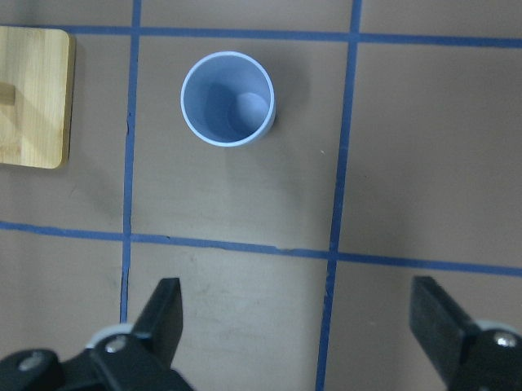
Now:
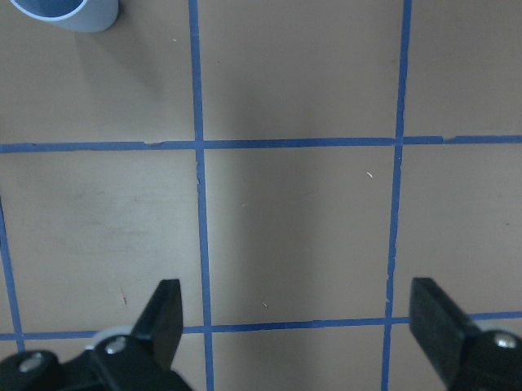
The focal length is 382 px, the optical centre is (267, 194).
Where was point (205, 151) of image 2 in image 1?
[338, 262]
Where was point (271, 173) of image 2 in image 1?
[405, 295]
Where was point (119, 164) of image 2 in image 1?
[247, 265]
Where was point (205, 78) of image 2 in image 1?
[348, 190]
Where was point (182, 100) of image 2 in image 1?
[321, 210]
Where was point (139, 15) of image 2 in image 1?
[290, 124]
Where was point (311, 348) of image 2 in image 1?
out of view
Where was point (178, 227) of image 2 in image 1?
[296, 337]
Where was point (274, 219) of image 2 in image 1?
[402, 344]
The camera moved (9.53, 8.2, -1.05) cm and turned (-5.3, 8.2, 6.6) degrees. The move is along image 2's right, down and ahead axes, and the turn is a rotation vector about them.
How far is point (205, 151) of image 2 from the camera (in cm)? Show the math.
Match in image 1: (338, 262)
Lens distortion: small
Without the rotation = (338, 262) rotated by (5.3, -8.2, -6.6) degrees = (287, 220)
Parallax in x = 287 - 205 = 82 px
Pixels from centre = 287 - 267 = 20 px
Depth = (focal length × move right - pixels from centre × move ahead) / parallax = (382 × 9.53 - 20 × (-1.05)) / 82 = (3640.46 - (-21)) / 82 = 3661.46 / 82 = 44.7 cm
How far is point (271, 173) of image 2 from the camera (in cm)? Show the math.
Match in image 1: (405, 295)
Lens distortion: small
Without the rotation = (405, 295) rotated by (5.3, -8.2, -6.6) degrees = (352, 242)
Parallax in x = 352 - 271 = 81 px
Pixels from centre = 352 - 267 = 85 px
Depth = (focal length × move right - pixels from centre × move ahead) / parallax = (382 × 9.53 - 85 × (-1.05)) / 81 = (3640.46 - (-89.25)) / 81 = 3729.71 / 81 = 46.0 cm
